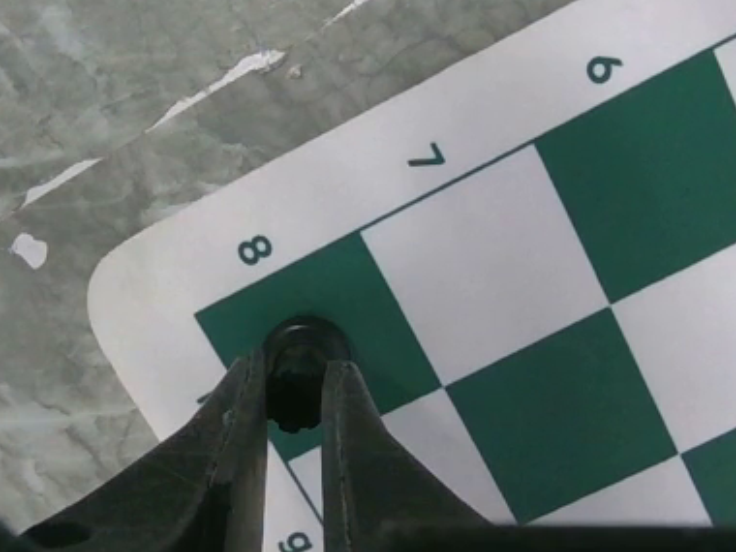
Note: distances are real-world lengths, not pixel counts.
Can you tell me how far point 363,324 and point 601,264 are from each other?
0.05 meters

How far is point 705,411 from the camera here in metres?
0.18

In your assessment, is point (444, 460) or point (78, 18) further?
point (444, 460)

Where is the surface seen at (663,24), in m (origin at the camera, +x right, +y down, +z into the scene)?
(0.054, -0.047, 0.157)

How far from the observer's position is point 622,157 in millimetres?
163

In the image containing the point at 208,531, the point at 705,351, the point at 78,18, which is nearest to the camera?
the point at 208,531

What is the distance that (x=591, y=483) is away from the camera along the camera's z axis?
0.18 metres

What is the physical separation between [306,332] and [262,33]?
57mm

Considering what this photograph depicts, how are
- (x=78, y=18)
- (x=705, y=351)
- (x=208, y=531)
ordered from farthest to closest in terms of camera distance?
(x=705, y=351), (x=78, y=18), (x=208, y=531)

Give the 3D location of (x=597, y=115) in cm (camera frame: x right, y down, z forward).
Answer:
(4.3, -3.1, 16.1)

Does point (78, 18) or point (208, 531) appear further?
point (78, 18)

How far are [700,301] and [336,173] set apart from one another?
77mm

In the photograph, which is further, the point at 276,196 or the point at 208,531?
the point at 276,196

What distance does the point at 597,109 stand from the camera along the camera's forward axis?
16.1cm

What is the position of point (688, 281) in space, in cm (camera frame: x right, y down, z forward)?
(6.4, 0.1, 17.0)

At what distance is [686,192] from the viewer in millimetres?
166

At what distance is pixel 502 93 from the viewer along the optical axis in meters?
0.16

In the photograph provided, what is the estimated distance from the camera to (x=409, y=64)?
15.8cm

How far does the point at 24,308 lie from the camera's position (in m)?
0.17

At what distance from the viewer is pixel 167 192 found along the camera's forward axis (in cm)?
16.2

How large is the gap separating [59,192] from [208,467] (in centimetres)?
9.0

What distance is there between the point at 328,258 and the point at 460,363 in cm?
3.5
